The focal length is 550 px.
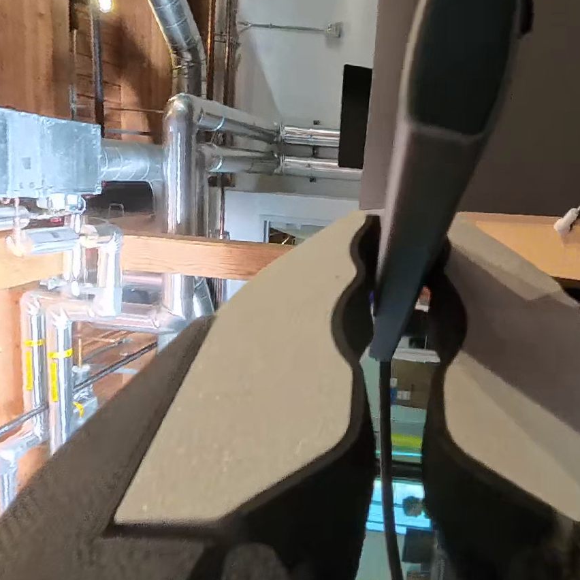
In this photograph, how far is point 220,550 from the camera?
65mm

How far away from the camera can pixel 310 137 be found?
4.41 metres

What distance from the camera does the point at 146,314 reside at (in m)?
3.37

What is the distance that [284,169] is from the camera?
4541 millimetres

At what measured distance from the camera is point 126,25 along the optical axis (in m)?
4.17

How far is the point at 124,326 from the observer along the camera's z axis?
3.42 m

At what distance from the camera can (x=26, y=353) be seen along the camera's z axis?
3.18 meters

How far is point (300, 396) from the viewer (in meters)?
0.08

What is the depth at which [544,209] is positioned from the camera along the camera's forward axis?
0.32 meters
